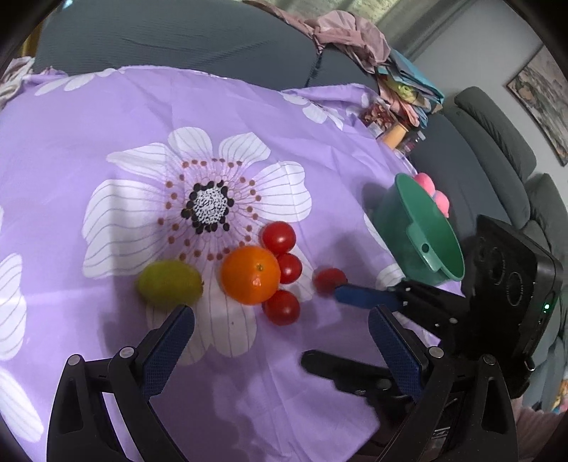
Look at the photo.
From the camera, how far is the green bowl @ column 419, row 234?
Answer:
around 23.3cm
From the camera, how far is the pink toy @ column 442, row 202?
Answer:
around 57.9cm
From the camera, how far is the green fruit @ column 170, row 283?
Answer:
around 12.3cm
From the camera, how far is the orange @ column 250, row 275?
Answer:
around 14.8cm
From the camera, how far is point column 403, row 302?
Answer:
around 15.2cm
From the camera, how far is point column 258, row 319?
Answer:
around 17.1cm
